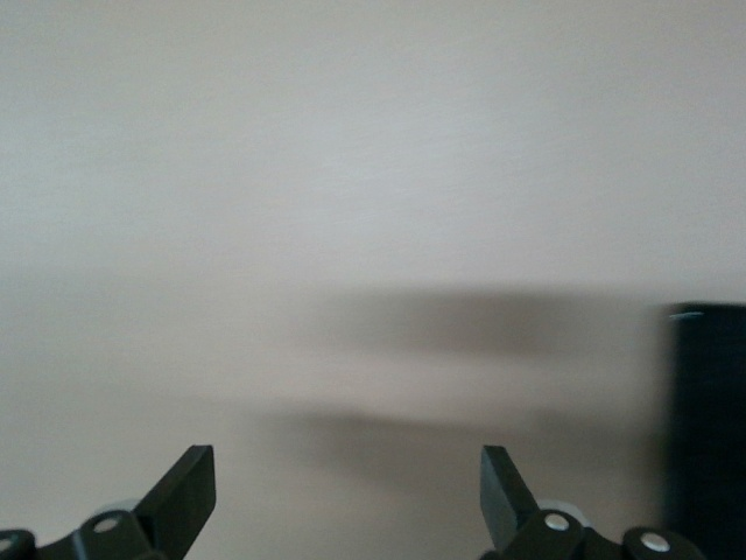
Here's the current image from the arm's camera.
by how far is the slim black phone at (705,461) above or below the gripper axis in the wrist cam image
down: 18 millimeters
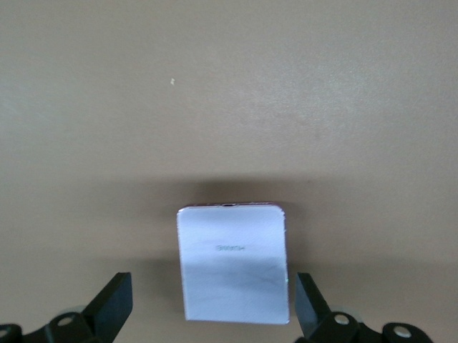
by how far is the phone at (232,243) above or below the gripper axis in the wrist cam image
up: 13 millimeters
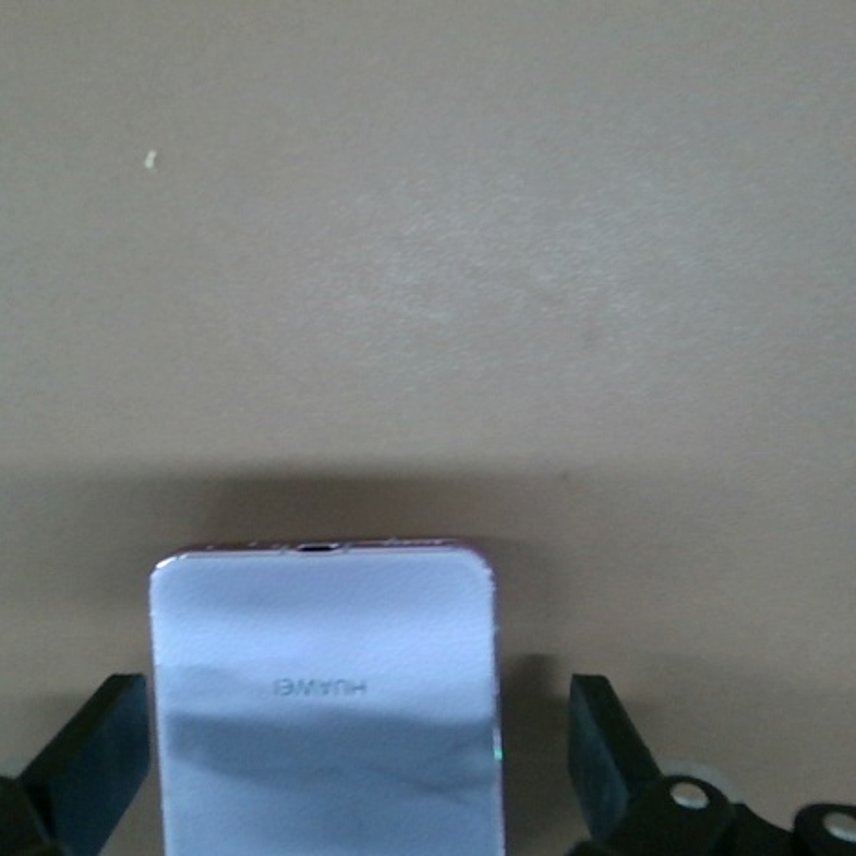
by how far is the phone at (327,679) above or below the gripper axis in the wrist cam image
up: 9 millimeters
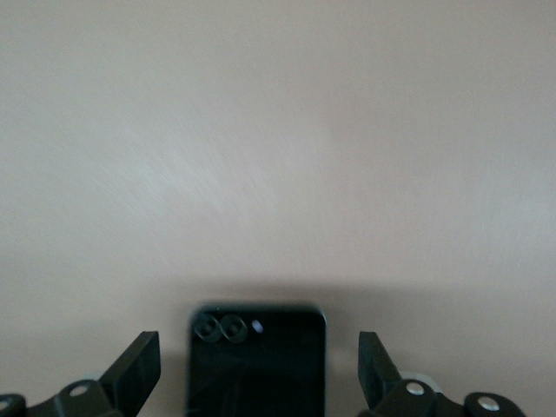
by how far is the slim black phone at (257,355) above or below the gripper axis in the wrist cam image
down: 16 millimeters
